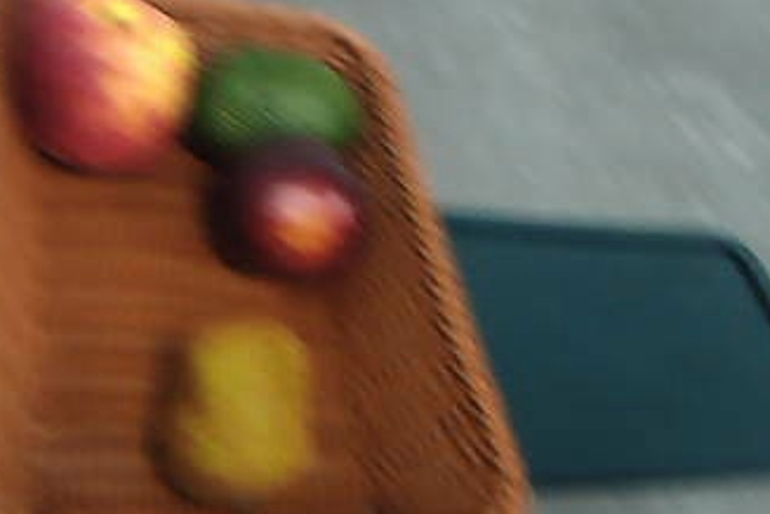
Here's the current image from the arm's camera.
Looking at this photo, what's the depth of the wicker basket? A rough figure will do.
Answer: 38 centimeters
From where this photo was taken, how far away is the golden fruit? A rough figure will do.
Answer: 36 centimeters
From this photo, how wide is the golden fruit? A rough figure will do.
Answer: 5 centimeters
